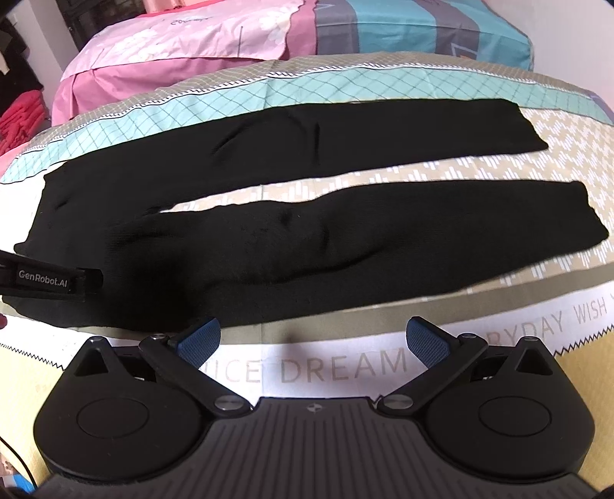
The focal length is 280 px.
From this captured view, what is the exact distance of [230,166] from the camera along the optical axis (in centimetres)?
30.7

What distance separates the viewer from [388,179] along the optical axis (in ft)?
0.88

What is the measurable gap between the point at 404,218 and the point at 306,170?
0.378 ft

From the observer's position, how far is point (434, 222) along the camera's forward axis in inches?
8.92

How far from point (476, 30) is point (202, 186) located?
3.203 ft

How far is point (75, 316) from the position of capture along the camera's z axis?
232mm

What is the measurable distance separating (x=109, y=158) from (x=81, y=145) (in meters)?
0.12

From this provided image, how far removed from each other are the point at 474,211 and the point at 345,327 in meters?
0.15

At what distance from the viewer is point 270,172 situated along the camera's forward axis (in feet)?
0.96

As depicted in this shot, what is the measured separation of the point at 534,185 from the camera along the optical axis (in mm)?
232

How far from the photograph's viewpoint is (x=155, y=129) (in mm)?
362

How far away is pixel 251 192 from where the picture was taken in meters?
0.29

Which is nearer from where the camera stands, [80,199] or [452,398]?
[452,398]

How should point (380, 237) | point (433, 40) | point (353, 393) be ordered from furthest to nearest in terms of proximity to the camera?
point (433, 40) > point (380, 237) > point (353, 393)

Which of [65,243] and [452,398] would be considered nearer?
[452,398]

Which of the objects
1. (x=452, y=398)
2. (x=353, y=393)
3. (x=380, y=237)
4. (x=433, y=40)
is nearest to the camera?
(x=452, y=398)

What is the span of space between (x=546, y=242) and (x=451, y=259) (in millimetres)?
108

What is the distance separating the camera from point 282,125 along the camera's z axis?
32.2 cm

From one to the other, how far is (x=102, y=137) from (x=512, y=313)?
596mm

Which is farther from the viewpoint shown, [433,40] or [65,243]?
[433,40]

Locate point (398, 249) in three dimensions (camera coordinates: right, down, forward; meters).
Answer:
(0.071, 0.001, 0.222)

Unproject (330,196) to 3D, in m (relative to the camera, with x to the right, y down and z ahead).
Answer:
(0.018, -0.045, 0.247)

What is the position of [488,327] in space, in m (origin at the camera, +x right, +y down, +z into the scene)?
(0.137, 0.060, 0.183)
